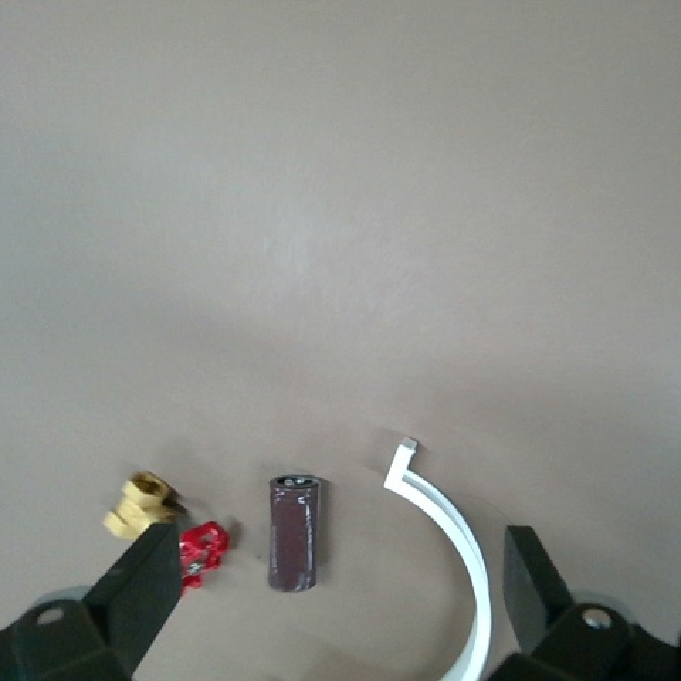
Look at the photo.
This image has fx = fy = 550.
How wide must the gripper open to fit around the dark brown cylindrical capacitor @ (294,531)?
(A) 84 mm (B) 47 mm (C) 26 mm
C

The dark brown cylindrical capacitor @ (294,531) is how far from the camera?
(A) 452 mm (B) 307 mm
B

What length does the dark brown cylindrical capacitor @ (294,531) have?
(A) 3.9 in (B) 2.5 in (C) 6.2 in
B

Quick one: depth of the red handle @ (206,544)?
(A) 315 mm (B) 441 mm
A

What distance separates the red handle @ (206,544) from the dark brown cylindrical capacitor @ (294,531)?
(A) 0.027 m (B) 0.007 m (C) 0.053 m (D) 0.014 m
C

